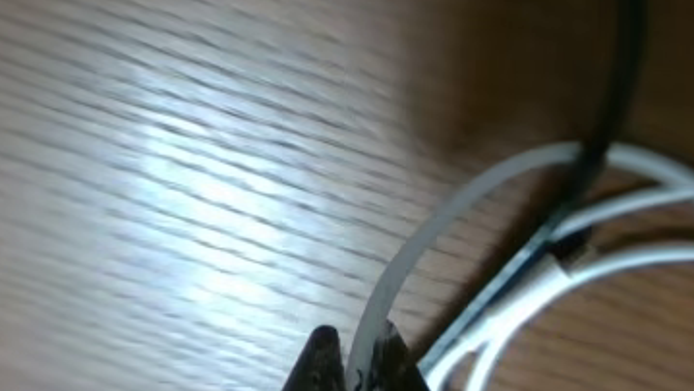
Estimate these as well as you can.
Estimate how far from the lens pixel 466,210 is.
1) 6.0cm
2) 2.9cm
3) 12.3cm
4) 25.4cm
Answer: 3
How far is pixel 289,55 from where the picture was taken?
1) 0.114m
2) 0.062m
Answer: 1
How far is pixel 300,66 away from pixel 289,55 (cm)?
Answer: 0.3cm.
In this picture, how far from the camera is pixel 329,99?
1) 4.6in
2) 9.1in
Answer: 1
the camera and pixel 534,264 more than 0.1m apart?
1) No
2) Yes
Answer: 2
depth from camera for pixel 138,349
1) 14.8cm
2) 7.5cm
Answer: 1
